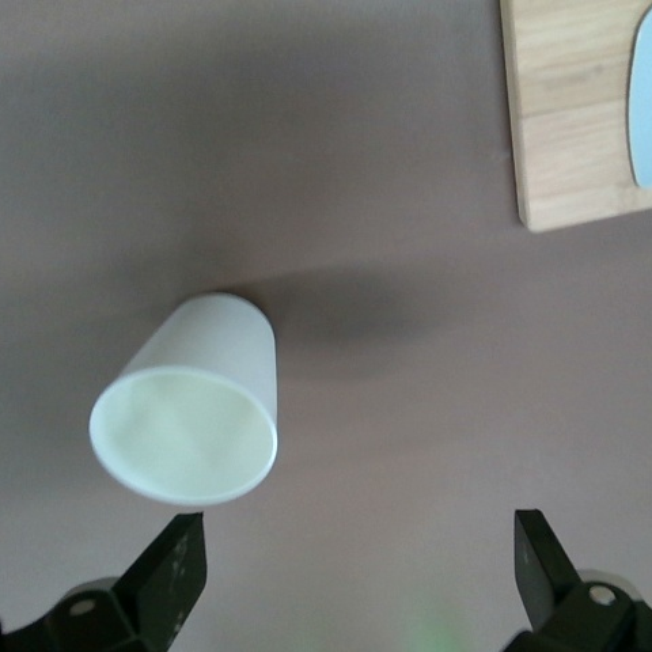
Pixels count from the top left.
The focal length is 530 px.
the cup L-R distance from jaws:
Left: 94mm.
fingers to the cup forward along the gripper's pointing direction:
102mm.
